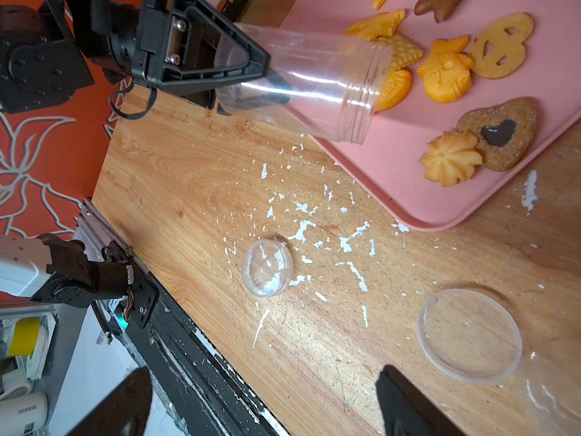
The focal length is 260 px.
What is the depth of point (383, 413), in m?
0.094
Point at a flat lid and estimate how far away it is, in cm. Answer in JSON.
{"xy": [470, 336], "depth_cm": 20.9}
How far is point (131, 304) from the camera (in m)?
0.481
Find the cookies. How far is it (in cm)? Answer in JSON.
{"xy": [445, 75], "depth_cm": 22.2}
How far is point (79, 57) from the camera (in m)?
0.236
